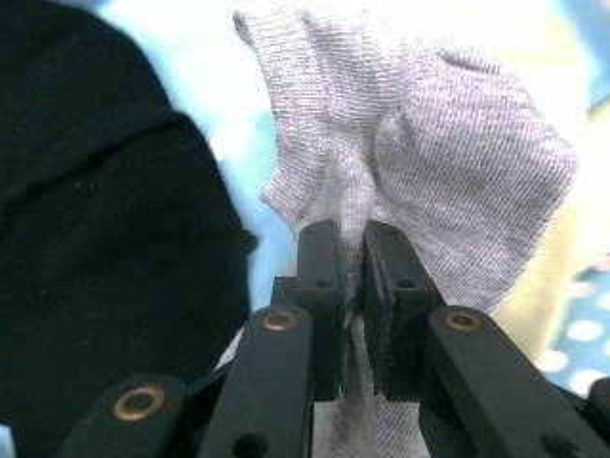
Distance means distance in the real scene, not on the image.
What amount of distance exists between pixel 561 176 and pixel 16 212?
0.148m

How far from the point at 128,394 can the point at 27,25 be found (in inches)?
4.86

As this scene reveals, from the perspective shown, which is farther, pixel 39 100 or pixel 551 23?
pixel 551 23

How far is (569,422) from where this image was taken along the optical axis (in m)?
0.050

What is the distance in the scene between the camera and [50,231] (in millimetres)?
129

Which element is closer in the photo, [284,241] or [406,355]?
[406,355]

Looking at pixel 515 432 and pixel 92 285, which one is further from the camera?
pixel 92 285

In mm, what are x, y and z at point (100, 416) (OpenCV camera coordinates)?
(-26, 24, 53)

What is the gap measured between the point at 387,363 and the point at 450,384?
20 mm

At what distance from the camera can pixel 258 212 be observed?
0.152 meters

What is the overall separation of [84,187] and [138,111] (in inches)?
1.14

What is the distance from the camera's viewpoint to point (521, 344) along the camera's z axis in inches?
5.31

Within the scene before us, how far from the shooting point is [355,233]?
106mm

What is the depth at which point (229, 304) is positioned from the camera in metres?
0.148

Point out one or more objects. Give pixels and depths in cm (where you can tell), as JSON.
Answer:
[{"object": "black garment", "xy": [67, 237], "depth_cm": 13.0}, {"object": "light grey sock", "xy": [439, 161]}]

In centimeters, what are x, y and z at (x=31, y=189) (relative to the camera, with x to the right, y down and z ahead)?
(-8.3, -1.2, 12.5)

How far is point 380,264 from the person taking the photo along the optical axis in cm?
8.7

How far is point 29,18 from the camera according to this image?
0.125m
